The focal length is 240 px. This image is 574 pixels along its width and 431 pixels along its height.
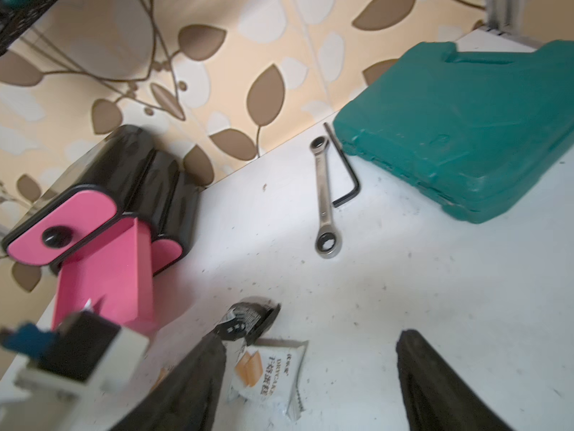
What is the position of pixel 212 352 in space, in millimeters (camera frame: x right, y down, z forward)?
(-26, 45, 89)

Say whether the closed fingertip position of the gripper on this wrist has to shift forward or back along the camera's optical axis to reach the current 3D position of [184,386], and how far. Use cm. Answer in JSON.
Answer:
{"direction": "back", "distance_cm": 2.5}

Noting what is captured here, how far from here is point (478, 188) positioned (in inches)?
7.33

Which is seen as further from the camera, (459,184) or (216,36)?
(216,36)

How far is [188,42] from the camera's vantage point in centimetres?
40.7

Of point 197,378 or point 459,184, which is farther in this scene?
point 459,184

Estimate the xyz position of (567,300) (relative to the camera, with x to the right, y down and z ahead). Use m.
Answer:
(0.205, 0.058, 0.161)

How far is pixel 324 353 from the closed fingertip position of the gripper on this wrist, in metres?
0.16

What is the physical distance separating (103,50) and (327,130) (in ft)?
1.28

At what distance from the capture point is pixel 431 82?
293 millimetres

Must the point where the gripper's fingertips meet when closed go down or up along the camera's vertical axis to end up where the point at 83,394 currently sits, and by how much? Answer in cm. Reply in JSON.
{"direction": "down", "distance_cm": 4.7}

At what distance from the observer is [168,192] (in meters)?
0.48

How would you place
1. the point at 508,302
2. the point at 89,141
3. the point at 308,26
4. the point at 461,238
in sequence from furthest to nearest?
the point at 89,141 > the point at 308,26 > the point at 461,238 > the point at 508,302

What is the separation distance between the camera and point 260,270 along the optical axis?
346 mm

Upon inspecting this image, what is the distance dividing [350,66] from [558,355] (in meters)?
0.45

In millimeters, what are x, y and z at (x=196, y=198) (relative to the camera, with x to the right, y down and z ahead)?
(-195, -36, 544)

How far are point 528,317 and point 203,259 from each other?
0.43 metres

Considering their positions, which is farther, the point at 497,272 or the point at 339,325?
the point at 339,325

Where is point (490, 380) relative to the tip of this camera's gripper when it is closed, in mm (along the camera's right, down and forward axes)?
(137, 60, 67)

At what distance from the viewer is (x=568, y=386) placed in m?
0.14

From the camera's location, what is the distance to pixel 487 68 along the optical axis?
0.831 feet

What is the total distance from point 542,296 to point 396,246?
0.12 m

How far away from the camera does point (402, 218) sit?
26.9cm

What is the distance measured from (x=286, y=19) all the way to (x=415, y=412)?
1.562ft

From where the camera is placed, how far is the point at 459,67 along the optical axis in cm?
27.6

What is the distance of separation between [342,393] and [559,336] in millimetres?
165

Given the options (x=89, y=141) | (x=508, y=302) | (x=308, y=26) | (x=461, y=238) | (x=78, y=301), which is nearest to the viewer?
(x=508, y=302)
